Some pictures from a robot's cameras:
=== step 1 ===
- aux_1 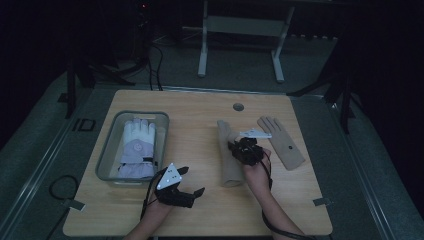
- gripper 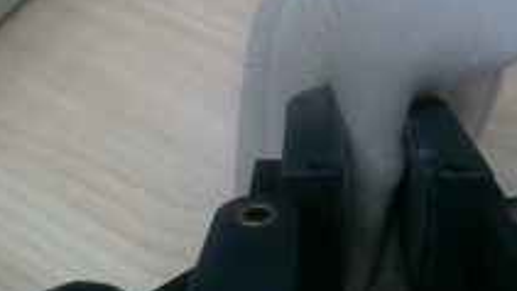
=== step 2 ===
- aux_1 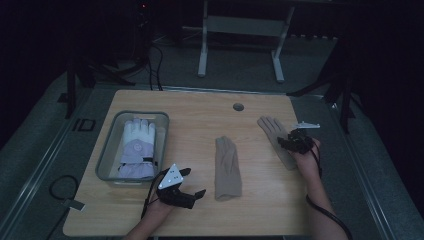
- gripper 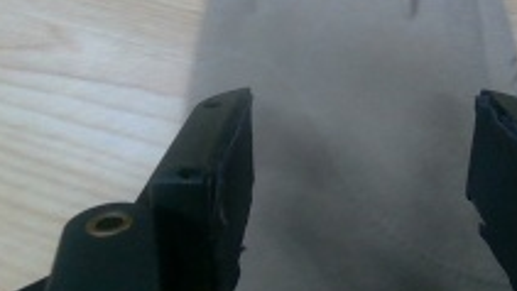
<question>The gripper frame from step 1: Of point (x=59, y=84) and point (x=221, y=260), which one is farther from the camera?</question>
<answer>Point (x=59, y=84).</answer>
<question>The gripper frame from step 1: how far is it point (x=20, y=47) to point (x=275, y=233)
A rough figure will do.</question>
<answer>About 0.25 m.</answer>
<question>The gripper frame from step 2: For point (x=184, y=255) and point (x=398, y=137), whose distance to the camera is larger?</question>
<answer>Point (x=398, y=137).</answer>
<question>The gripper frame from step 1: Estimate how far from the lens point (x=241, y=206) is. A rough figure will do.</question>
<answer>About 0.07 m.</answer>
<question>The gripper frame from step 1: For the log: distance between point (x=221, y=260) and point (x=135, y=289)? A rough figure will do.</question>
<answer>About 0.14 m.</answer>
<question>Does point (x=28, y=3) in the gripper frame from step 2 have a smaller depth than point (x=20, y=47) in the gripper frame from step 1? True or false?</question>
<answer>True.</answer>
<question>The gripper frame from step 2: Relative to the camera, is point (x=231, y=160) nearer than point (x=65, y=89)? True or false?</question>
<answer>True.</answer>
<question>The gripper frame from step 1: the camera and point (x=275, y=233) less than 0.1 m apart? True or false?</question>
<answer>True.</answer>
